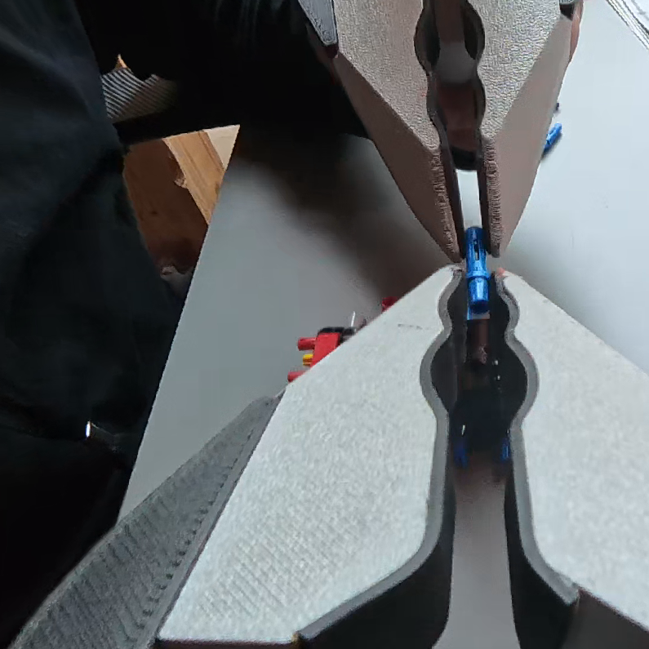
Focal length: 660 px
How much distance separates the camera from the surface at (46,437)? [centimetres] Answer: In camera coordinates, the surface at (46,437) has a depth of 28.7 centimetres.
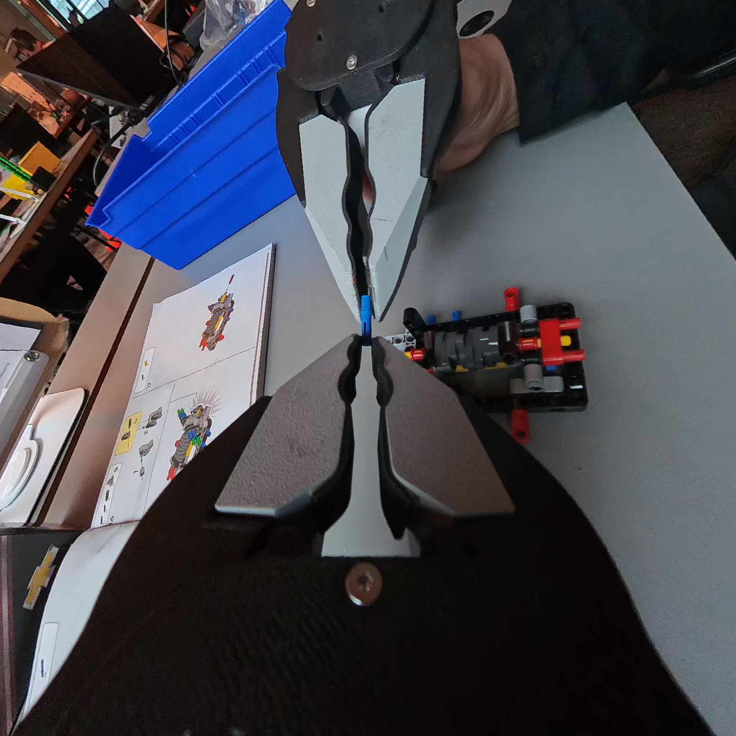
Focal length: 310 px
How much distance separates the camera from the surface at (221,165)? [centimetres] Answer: In camera coordinates, the surface at (221,165) has a depth of 32.0 centimetres.
